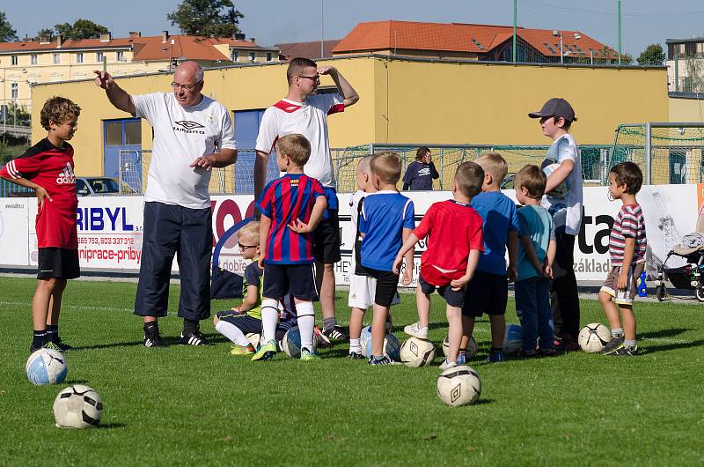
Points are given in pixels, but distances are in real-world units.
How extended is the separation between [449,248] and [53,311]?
4542 millimetres

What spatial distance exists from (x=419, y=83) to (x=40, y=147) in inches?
2367

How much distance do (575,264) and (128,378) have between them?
16170 millimetres

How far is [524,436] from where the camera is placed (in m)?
10.8

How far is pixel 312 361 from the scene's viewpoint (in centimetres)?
1656

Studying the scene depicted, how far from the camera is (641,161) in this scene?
3624cm

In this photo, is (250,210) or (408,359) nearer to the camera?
(408,359)

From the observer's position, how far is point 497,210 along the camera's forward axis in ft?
52.9

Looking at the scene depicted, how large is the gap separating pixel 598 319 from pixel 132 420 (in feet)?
40.5

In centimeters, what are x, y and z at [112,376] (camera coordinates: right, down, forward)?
(-170, 101, 1520)

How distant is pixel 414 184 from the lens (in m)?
42.4

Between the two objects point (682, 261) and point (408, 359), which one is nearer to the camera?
point (408, 359)

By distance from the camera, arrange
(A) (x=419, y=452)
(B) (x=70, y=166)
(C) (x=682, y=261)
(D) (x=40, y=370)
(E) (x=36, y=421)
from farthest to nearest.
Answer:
1. (C) (x=682, y=261)
2. (B) (x=70, y=166)
3. (D) (x=40, y=370)
4. (E) (x=36, y=421)
5. (A) (x=419, y=452)

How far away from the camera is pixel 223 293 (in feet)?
73.8

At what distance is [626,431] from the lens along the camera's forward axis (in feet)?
36.0

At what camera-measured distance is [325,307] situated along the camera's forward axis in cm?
1923

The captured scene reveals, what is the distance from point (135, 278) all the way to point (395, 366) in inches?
936

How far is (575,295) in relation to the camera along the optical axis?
58.9 feet

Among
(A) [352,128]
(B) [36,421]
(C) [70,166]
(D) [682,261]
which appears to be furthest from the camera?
(A) [352,128]

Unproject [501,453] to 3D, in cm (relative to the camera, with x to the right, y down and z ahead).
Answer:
(70, 103, 1008)

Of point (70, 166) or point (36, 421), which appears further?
point (70, 166)

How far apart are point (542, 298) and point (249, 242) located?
10.3 feet

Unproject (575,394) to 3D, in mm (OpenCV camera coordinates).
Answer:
(1382, 995, 13273)
